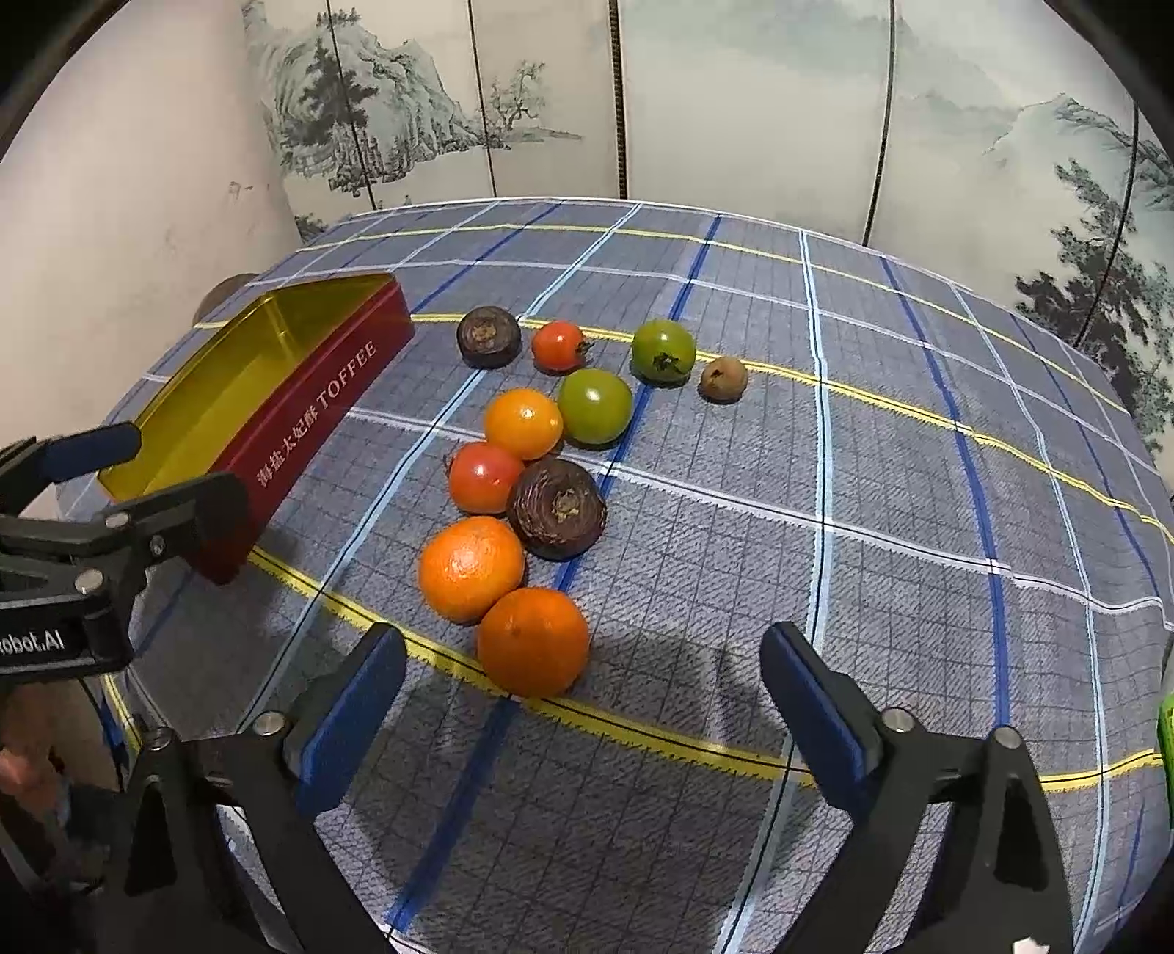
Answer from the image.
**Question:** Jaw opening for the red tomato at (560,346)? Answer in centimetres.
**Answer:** I'd say 3.3 centimetres.

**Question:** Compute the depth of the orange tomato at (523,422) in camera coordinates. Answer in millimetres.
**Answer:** The depth is 196 millimetres.

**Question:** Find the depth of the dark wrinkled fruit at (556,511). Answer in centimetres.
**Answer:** Roughly 17.2 centimetres.

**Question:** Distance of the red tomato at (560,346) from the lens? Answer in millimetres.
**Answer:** Somewhere near 246 millimetres.

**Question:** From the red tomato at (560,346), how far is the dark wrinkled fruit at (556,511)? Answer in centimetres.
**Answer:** About 11.8 centimetres, straight-line.

